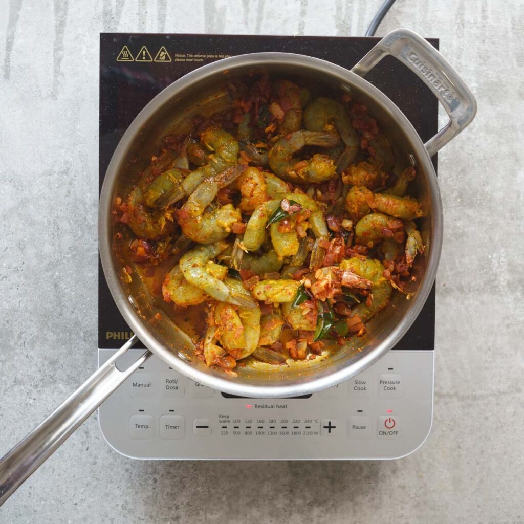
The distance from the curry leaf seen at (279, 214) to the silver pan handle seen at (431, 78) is 6.1 inches.
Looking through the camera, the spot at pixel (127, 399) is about 25.0 inches away.
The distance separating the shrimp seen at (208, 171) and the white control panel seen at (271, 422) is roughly 8.5 inches.
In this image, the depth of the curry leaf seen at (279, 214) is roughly 23.9 inches.
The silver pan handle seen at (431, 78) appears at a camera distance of 22.2 inches.
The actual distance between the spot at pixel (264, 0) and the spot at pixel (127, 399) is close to 14.4 inches.
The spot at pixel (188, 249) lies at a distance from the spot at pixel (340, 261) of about 4.9 inches.
